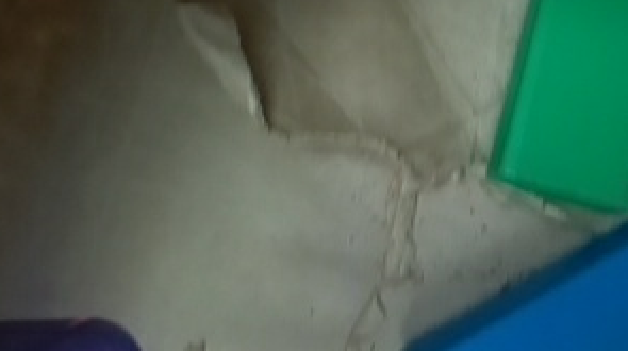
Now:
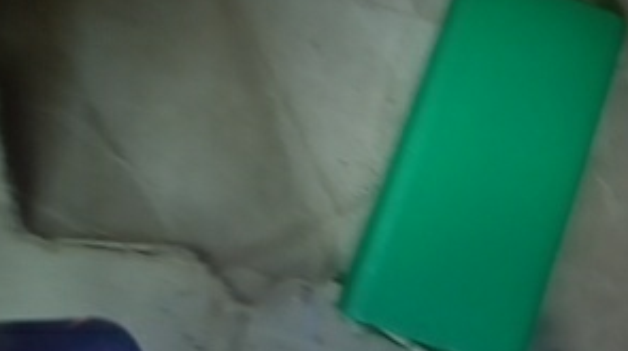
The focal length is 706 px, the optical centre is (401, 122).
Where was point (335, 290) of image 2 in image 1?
[482, 169]
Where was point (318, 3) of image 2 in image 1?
out of view
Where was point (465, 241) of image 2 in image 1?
[580, 115]
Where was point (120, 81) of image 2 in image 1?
[305, 26]
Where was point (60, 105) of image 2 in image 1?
[267, 45]
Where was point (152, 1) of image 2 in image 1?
out of view
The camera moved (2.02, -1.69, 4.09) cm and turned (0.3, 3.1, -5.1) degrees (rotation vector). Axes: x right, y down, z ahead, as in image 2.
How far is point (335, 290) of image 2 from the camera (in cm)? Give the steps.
Same point in image 1: (482, 169)
Lens distortion: small
Without the rotation = (482, 169) rotated by (-0.3, -3.1, 5.1) degrees = (439, 178)
Parallax in y = 178 - 290 = -112 px
Pixels from centre = 178 - 122 = 56 px
Depth = (focal length * move down - pixels from centre * move ahead) / parallax = (706 * (-1.69) - 56 * 4.09) / (-112) = (-1193.14 - 229.04) / (-112) = -1422.18 / (-112) = 12.7 cm
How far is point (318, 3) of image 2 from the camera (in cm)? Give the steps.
Same point in image 1: out of view, so can't triangulate
Depth ~ 13.4 cm
